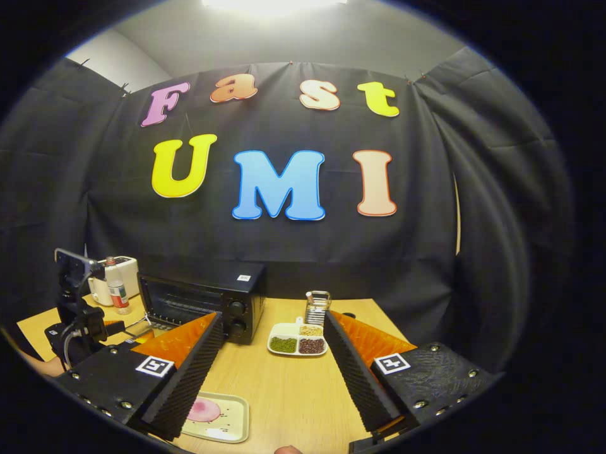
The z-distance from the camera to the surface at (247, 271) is 53.9 cm.
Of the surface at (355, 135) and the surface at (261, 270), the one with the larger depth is the surface at (355, 135).
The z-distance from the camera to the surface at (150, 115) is 67.0 cm.
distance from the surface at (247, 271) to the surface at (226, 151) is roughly 52.0 cm
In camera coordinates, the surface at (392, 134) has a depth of 71.1 cm.
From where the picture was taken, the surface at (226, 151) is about 69.3 cm away.
